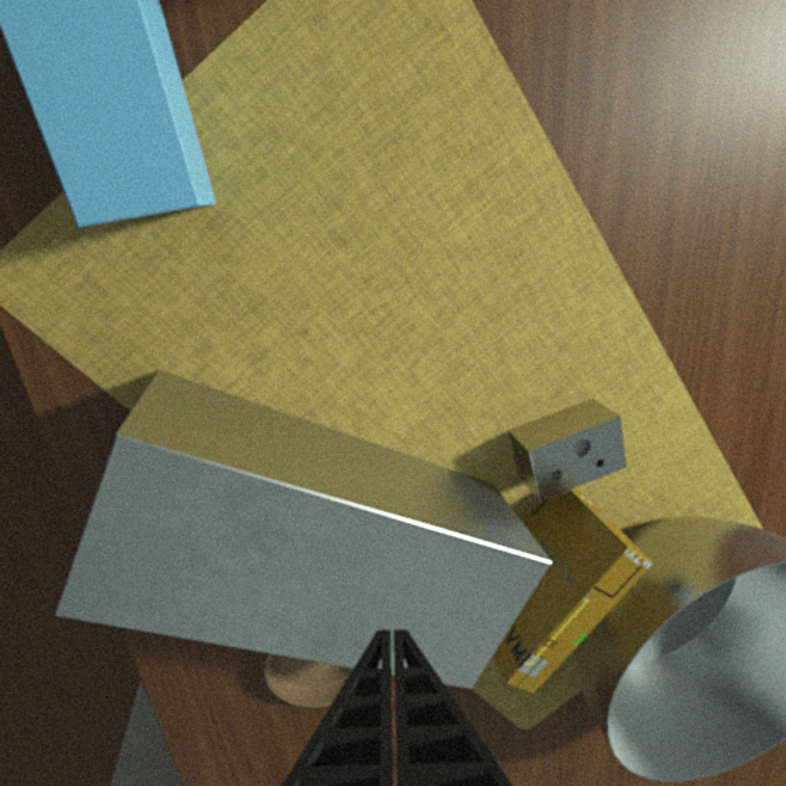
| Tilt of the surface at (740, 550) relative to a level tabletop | 86 deg |
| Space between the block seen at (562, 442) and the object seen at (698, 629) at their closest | 7 cm |
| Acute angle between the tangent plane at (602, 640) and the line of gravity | 7 deg |
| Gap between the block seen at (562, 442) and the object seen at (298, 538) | 2 cm |
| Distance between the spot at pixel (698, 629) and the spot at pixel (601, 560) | 24 cm |
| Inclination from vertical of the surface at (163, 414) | 0 deg |
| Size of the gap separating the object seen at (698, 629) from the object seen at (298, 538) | 10 cm |
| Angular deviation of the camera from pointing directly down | 24 deg |
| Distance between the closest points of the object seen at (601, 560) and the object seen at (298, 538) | 2 cm |
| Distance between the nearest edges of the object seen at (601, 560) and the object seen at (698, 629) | 3 cm |
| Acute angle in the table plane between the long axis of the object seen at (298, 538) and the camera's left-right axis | 26 deg |
